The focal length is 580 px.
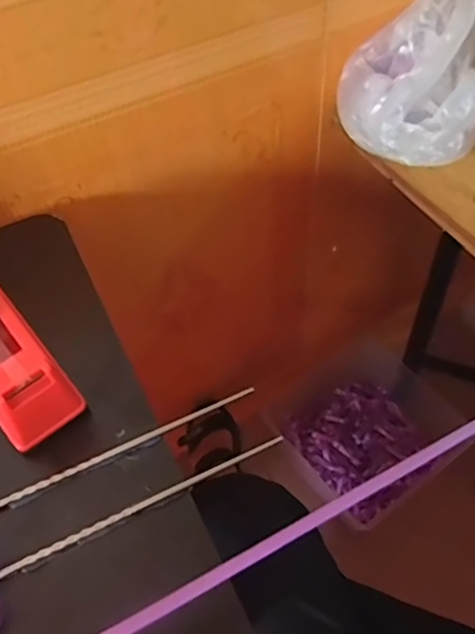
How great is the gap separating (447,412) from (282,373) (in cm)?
34.2

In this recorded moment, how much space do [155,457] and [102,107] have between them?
0.371 meters

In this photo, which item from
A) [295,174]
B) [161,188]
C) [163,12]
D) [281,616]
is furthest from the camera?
[295,174]

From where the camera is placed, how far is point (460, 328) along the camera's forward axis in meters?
1.417

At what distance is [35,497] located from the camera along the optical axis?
1.389 ft

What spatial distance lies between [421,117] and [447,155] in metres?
0.054

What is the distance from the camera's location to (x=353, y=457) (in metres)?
1.149

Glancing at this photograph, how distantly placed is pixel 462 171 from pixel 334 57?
0.262 meters

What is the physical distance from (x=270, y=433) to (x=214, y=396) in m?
0.160

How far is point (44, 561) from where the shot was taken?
15.47 inches

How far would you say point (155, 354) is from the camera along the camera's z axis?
0.898 metres

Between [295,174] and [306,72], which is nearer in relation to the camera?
[306,72]

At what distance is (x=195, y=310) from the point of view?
2.984 feet

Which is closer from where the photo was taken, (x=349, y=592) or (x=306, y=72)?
(x=349, y=592)

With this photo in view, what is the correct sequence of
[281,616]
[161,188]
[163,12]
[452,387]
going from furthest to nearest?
[452,387], [161,188], [163,12], [281,616]

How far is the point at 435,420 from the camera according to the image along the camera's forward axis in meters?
1.206

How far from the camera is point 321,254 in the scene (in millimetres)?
986

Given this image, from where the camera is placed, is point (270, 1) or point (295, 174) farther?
point (295, 174)

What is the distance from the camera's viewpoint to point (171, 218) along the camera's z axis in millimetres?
762

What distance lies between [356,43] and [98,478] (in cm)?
63.8

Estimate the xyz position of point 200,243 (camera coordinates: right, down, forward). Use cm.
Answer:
(-5.2, -10.4, 82.6)

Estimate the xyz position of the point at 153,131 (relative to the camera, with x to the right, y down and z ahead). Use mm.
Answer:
(-95, -208, 652)

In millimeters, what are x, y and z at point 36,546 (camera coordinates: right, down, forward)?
(-139, 158, 400)
